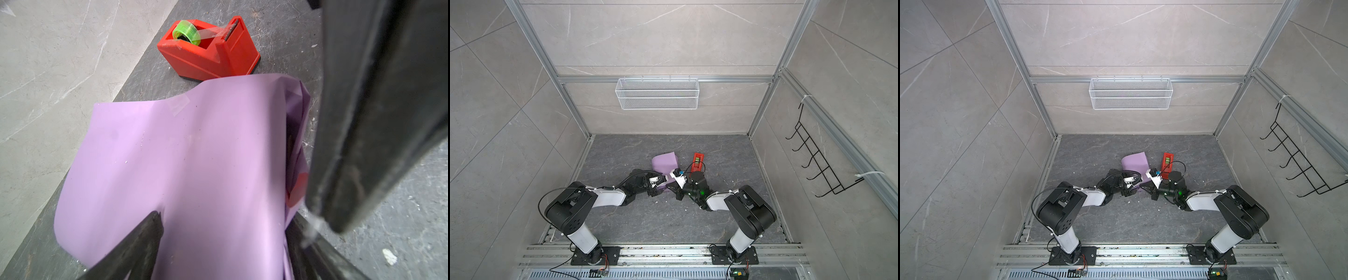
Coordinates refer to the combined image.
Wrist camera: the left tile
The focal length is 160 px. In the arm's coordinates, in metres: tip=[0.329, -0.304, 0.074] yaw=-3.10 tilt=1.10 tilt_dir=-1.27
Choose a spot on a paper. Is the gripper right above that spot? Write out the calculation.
Paper: at (193, 158)
Going straight down, the gripper lands at: (222, 223)
Error right in the image ≈ -0.012 m
Error up in the image ≈ 0.036 m
Image right, in the arm's axes = (cos(yaw), sin(yaw)) = (cos(-3.10), sin(-3.10)) = (-0.999, -0.042)
Image up, in the arm's axes = (-sin(yaw), cos(yaw)) = (0.042, -0.999)
Move = error right × image right + error up × image up = -0.012 × (-0.999, -0.042) + 0.036 × (0.042, -0.999) = (0.013, -0.035) m
Target = tip + move = (0.329, -0.304) + (0.013, -0.035) = (0.342, -0.339) m
Distance to move = √(0.013² + (-0.035)²) = 0.037 m
Lined up (within 0.02 m)? 0.037 ≥ 0.02, so no
